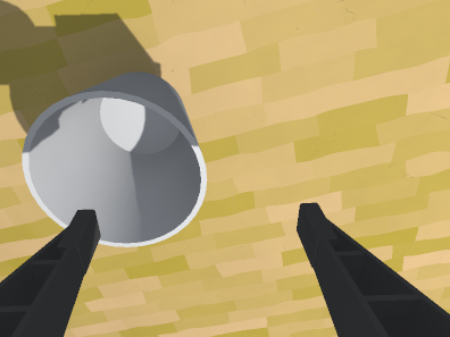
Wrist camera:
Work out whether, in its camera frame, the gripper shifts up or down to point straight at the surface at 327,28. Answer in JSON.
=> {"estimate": "up"}
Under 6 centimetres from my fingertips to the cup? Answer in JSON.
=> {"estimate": false}
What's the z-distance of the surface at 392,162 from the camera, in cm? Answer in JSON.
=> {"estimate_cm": 26.5}
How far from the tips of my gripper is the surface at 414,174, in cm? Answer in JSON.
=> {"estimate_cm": 23.5}
